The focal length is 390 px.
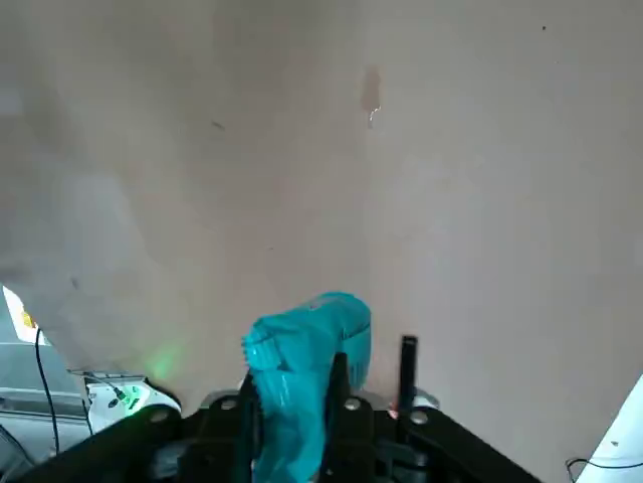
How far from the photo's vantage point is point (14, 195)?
2.082 feet

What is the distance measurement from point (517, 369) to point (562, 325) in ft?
0.417

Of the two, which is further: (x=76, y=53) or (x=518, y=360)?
(x=518, y=360)

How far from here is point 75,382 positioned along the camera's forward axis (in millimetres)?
937

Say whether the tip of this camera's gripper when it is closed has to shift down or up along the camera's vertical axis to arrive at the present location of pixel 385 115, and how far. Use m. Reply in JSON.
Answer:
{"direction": "up", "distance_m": 0.215}

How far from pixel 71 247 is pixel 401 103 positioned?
1.982 ft

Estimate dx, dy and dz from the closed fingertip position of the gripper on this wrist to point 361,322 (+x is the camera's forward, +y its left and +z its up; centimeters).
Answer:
(4.2, -2.7, 1.2)

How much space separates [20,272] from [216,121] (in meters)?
0.533

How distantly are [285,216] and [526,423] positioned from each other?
0.663m

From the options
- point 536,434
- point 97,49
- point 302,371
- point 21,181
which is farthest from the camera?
point 536,434

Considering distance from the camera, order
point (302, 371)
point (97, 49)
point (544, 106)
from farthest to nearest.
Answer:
1. point (97, 49)
2. point (544, 106)
3. point (302, 371)

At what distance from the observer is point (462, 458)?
86 millimetres

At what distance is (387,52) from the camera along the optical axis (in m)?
0.445

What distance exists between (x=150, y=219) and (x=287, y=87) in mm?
317

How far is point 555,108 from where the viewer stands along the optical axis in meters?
0.453

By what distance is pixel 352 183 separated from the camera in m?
0.544

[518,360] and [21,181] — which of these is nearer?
[21,181]

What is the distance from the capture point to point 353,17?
0.429 metres

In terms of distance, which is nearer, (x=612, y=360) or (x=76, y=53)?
(x=76, y=53)

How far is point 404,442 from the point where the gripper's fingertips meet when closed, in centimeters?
6.2

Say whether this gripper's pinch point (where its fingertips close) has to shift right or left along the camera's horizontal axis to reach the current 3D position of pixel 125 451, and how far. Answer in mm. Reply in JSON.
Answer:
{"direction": "left", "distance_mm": 38}

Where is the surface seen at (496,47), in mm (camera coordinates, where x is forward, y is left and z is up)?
(427, -192, 220)

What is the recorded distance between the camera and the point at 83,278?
72.4 cm

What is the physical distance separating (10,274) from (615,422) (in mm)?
1214

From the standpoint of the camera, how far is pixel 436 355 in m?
0.720

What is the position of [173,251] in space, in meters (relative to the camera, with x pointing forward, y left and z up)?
(0.658, 0.253, -0.007)

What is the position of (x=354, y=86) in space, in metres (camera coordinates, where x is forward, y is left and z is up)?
(0.470, -0.037, 0.195)
